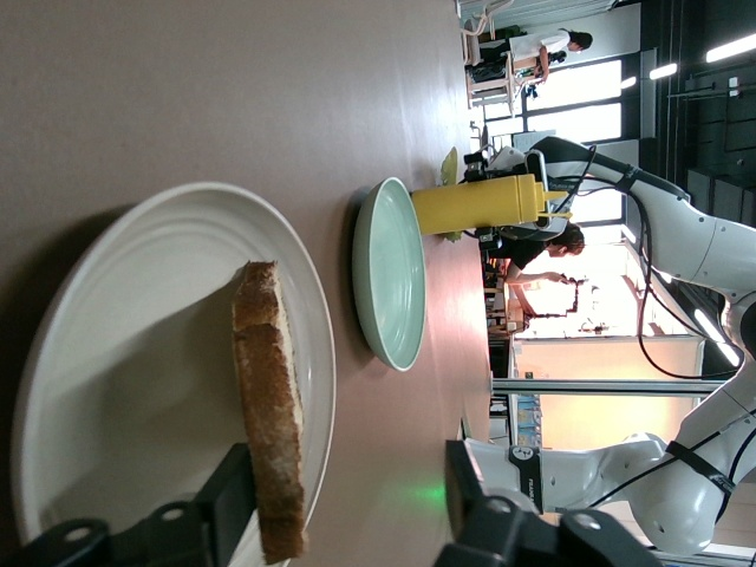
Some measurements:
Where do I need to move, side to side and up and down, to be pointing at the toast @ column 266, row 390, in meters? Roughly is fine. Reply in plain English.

Go 0.02 m to the left and 0.03 m up.

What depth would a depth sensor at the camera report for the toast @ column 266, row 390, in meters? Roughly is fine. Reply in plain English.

About 0.14 m.

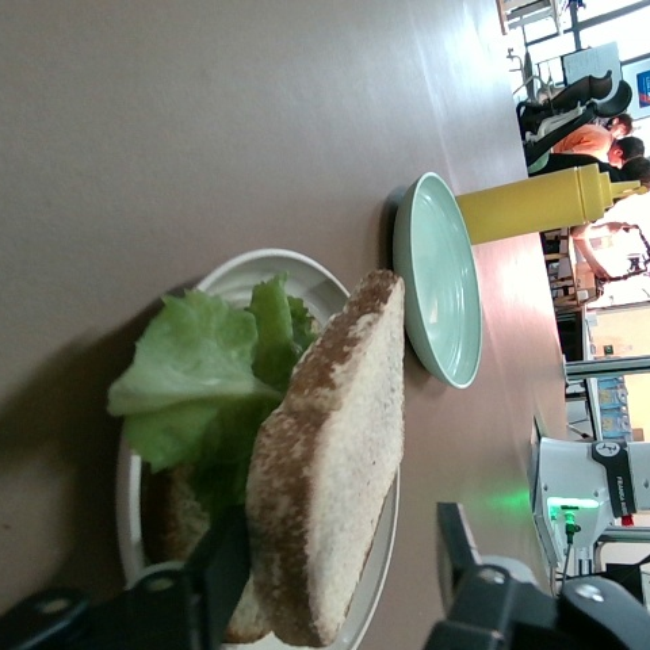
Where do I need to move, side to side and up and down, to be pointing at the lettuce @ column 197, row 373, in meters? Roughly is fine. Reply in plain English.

Go 0.05 m to the left and 0.05 m up.

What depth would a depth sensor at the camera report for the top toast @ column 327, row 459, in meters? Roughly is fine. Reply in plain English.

About 0.15 m.

